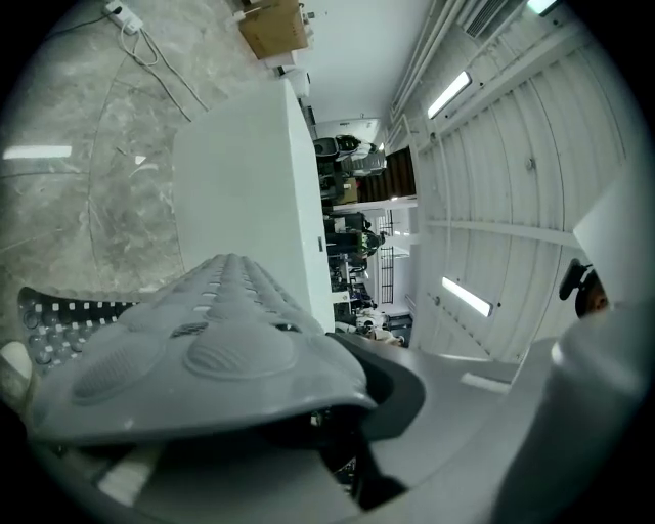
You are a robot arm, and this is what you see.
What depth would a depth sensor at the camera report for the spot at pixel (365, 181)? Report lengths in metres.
Close to 4.56 m.
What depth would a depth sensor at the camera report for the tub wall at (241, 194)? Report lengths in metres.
Close to 0.45 m.
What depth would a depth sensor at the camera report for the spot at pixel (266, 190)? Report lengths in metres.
Close to 0.44 m.
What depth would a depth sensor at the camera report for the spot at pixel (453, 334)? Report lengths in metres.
Close to 2.27 m.
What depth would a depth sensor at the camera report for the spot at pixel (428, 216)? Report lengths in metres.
Close to 3.07 m.
